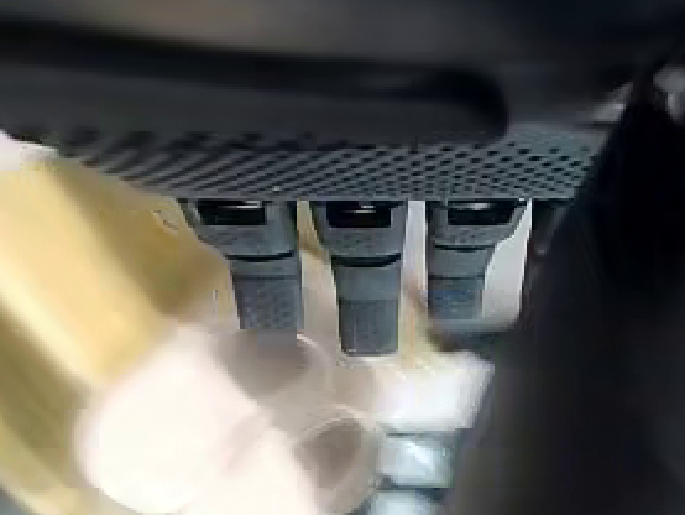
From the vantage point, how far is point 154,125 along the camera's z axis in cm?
6.8

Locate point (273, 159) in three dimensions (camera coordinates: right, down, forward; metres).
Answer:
(-0.007, -0.010, 0.082)

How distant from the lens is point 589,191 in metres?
0.06

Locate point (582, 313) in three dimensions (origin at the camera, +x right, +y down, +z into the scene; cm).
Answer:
(2.1, 0.5, 6.3)

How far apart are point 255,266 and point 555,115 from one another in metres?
0.08

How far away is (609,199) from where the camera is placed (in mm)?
59

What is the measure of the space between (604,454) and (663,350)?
11mm

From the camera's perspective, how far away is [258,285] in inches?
5.80

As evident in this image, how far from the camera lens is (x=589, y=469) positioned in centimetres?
6.3

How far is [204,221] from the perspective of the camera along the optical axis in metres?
0.12

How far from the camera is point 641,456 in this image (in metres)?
0.06

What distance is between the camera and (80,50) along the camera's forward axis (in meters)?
0.06

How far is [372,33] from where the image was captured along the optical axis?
0.06m

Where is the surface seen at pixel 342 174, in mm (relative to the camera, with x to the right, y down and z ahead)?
(0, -9, 86)

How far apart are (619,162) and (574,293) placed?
0.041ft

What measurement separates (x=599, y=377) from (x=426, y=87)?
0.094ft

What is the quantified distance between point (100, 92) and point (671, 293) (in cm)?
4.8
